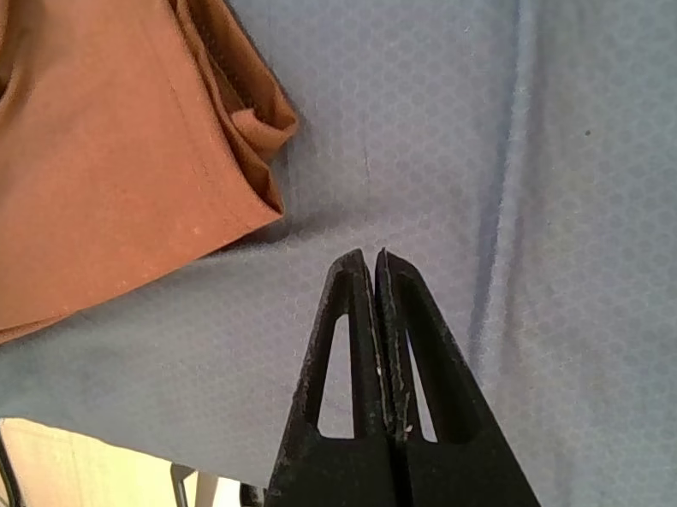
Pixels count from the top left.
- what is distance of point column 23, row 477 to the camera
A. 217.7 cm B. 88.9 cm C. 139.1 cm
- C. 139.1 cm
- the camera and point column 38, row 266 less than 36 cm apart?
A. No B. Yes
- B. Yes
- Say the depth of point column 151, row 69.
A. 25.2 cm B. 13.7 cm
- A. 25.2 cm
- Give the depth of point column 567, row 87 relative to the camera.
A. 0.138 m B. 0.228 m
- B. 0.228 m
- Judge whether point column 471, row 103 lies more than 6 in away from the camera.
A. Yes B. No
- A. Yes
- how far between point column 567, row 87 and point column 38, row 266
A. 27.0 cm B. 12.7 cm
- A. 27.0 cm
